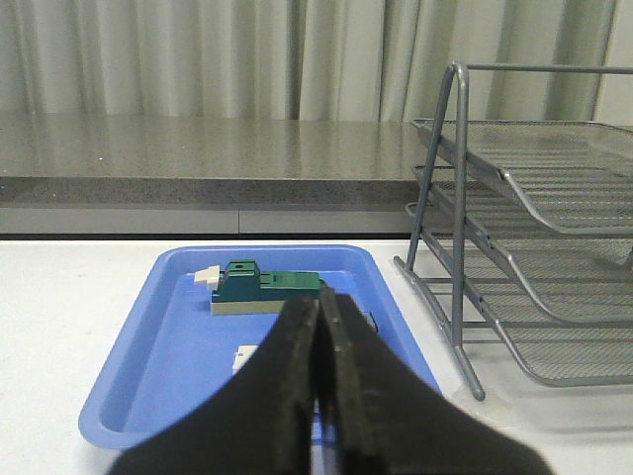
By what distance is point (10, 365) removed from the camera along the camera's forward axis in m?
0.436

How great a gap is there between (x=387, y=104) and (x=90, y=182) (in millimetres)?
836

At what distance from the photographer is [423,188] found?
1.840 feet

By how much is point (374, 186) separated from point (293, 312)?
620 millimetres

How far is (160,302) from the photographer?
516mm

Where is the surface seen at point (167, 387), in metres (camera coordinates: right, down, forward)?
(-0.126, 0.144, 0.409)

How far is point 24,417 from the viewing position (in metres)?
0.377

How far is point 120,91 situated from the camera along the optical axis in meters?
1.240

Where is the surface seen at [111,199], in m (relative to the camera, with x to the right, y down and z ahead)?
(-0.293, -0.023, 0.693)

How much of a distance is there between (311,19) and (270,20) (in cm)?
10.1

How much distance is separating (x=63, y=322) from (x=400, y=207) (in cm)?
46.6

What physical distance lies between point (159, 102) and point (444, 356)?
1.046m

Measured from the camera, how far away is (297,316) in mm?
105

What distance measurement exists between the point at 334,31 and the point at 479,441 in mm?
1273

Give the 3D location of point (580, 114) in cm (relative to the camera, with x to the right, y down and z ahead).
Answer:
(71.6, -27.6, 133.4)

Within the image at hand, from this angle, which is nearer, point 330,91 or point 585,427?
point 585,427

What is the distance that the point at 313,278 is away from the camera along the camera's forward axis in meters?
0.545

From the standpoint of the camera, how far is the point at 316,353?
10.6 centimetres

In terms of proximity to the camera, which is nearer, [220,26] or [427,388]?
[427,388]

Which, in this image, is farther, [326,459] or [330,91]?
[330,91]

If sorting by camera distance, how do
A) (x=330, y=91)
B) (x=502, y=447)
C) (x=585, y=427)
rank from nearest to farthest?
(x=502, y=447) → (x=585, y=427) → (x=330, y=91)

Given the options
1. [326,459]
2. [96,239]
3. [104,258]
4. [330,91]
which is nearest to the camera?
[326,459]

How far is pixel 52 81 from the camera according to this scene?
47.49 inches
